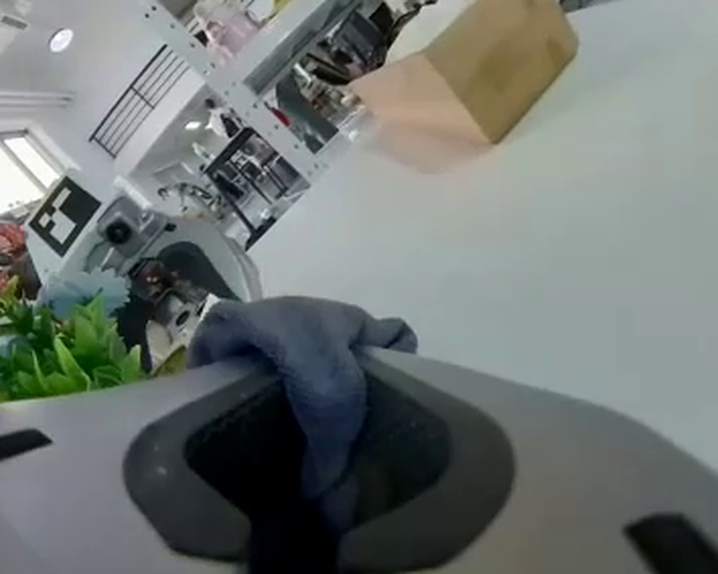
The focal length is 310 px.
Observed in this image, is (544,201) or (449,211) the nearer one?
(544,201)

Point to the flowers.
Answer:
[15, 347]

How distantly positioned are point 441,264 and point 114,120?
804.1cm

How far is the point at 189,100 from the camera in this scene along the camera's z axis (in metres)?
5.145

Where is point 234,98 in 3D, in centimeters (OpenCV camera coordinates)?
(-24.9, -36.7, 49.7)

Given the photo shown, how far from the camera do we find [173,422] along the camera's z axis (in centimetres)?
6.9

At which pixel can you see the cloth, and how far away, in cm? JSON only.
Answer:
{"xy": [305, 370], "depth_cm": 8.9}

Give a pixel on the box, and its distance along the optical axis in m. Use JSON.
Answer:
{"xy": [477, 61], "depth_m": 0.154}

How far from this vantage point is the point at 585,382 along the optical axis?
0.313 feet

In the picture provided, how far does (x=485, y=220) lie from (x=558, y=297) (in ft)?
0.216

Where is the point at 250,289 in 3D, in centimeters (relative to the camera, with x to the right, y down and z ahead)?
(-7.1, 0.3, 19.7)

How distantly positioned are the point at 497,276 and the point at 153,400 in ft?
0.467

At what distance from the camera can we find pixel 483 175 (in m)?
0.186

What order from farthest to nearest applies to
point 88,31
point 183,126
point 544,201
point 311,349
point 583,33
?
point 183,126 > point 88,31 > point 583,33 > point 544,201 > point 311,349

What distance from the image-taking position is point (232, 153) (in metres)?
1.916

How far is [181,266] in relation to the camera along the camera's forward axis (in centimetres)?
21.2

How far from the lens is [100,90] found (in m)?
4.269

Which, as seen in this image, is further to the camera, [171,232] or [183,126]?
[183,126]

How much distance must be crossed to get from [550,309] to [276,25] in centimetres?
65.3

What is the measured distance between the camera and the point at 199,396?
0.074m
